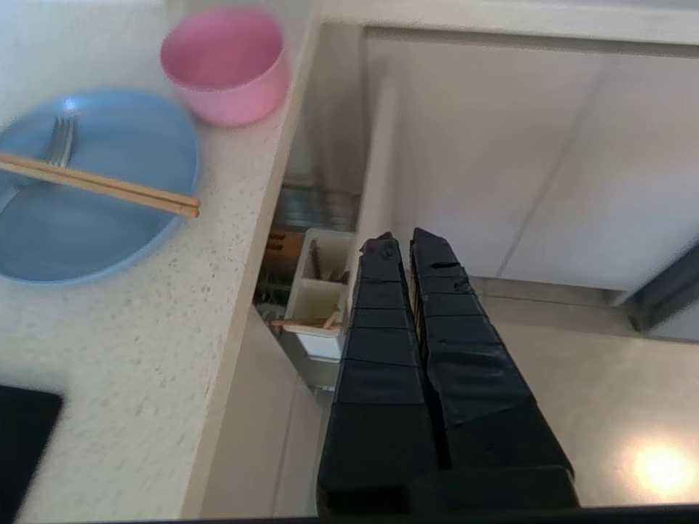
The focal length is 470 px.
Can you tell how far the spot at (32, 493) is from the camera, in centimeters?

It's about 31.6 cm away.

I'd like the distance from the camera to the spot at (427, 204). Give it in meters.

It's roughly 0.910 m from the lens.

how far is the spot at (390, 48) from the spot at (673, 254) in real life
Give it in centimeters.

Roughly 74.3 cm in a straight line.

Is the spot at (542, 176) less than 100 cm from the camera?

Yes

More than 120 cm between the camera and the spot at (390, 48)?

No

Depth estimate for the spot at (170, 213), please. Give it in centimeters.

Somewhere near 39.5 cm.

